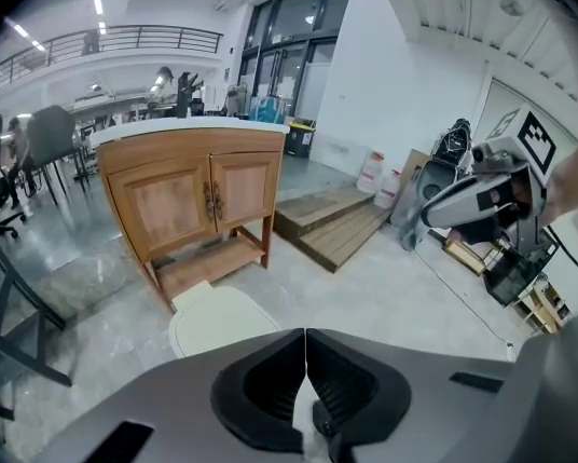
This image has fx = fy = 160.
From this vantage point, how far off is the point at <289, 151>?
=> 283.4 cm
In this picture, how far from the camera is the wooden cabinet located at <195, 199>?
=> 47.1 cm
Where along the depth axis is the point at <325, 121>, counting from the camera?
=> 255.4 cm
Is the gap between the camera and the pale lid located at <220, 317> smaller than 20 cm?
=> no
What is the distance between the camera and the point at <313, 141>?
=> 276.1 cm
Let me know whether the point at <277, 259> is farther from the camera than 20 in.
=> yes
